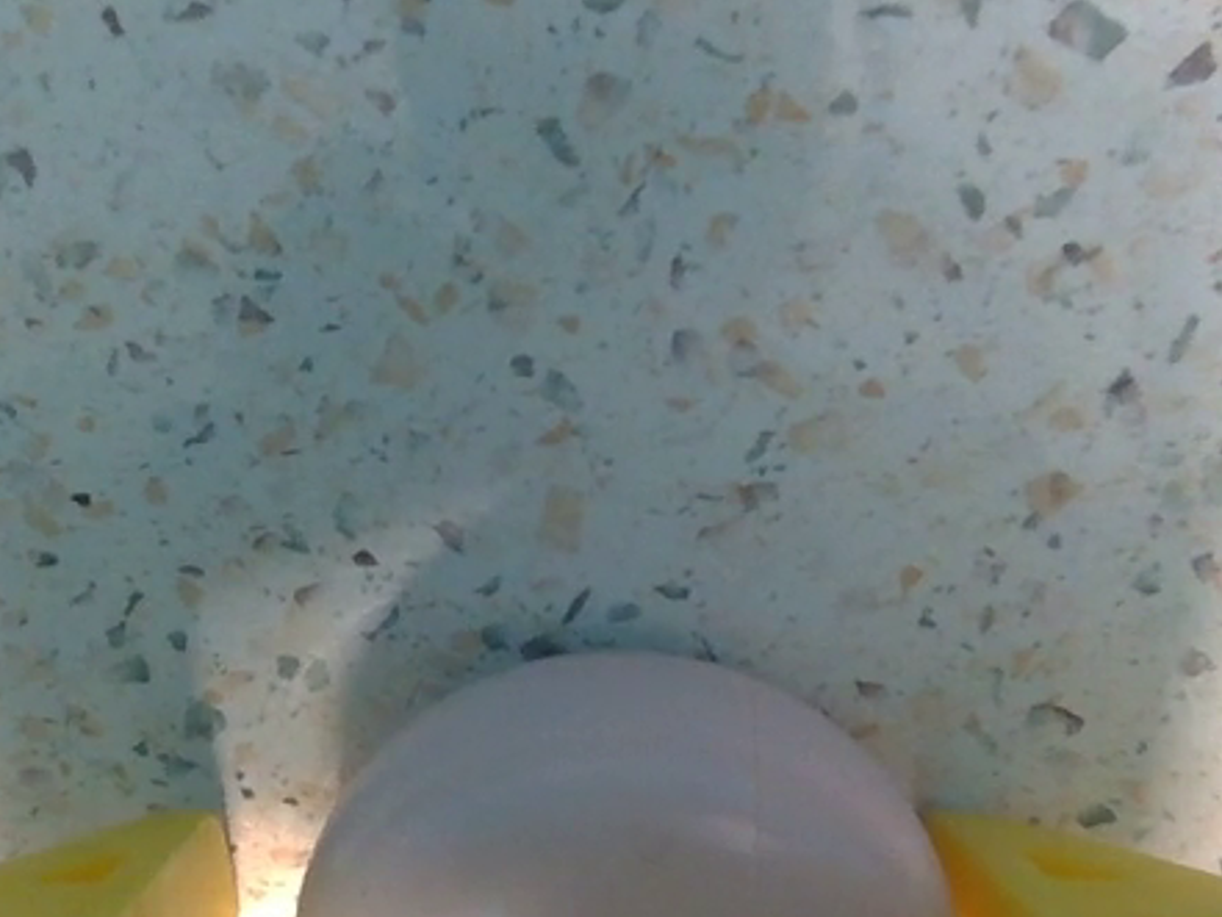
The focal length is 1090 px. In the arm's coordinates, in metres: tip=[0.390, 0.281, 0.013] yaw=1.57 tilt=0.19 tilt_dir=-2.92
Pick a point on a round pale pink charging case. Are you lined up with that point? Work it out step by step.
Round pale pink charging case: at (622, 885)
Where the gripper would land: (571, 868)
Error right in the picture ≈ 0.004 m
Error up in the picture ≈ 0.012 m
Picture right, in the arm's axes = (cos(yaw), sin(yaw)) = (cos(1.57), sin(1.57)) = (0.001, 1.000)
Picture up, in the arm's axes = (-sin(yaw), cos(yaw)) = (-1.000, 0.001)
Move = error right · picture right + error up · picture up = 0.004 · (0.001, 1.000) + 0.012 · (-1.000, 0.001) = (-0.012, 0.004) m
Target = tip + move = (0.390, 0.281) + (-0.012, 0.004) = (0.378, 0.285) m
Length of the move = √((-0.012)² + 0.004²) = 0.013 m
Lined up (within 0.02 m)? 0.013 < 0.02, so yes
